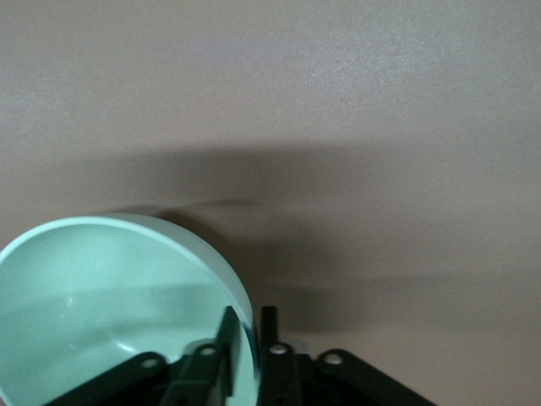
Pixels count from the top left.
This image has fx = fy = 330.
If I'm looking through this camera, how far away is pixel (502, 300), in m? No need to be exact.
~0.17 meters.
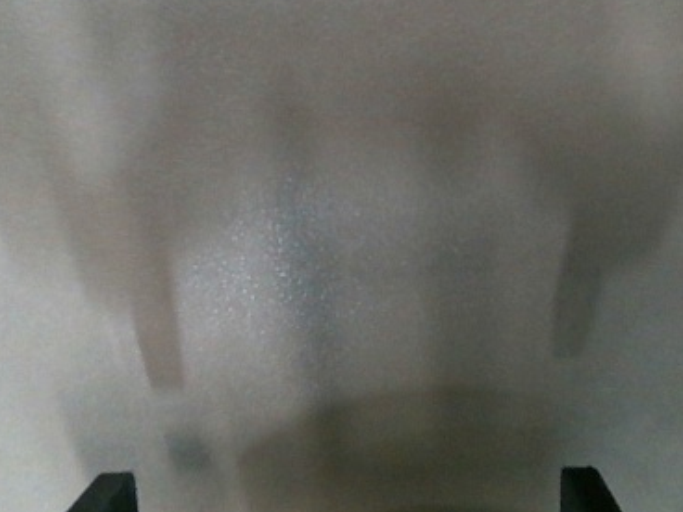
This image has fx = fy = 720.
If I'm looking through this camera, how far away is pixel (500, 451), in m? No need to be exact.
~0.19 meters.
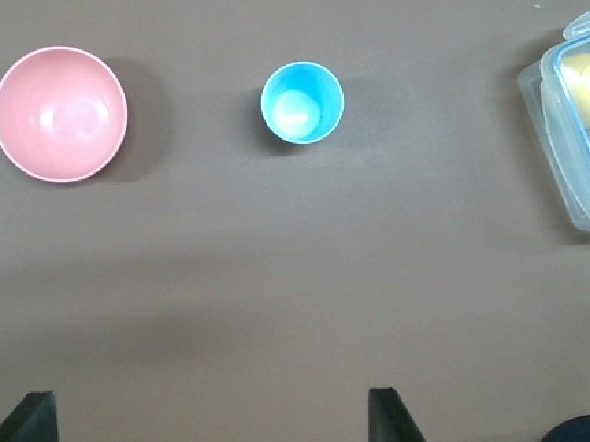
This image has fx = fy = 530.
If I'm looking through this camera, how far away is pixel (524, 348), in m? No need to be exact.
~0.61 meters.
